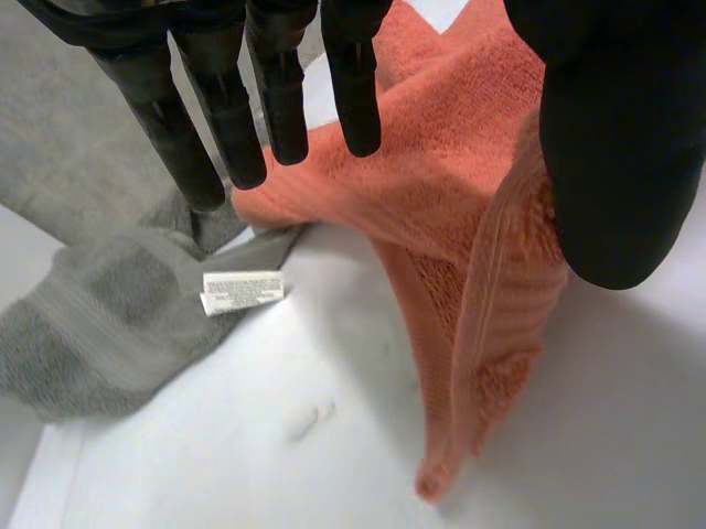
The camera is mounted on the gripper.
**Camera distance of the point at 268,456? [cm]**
It's roughly 18.9 cm from the lens.

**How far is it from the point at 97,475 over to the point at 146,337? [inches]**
It comes to 3.5 in.

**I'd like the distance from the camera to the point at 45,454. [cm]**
34.6 cm or so.

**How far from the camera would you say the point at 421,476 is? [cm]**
Somewhere near 13.5 cm.

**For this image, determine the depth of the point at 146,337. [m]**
It's roughly 0.298 m from the lens.

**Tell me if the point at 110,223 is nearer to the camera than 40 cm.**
No.

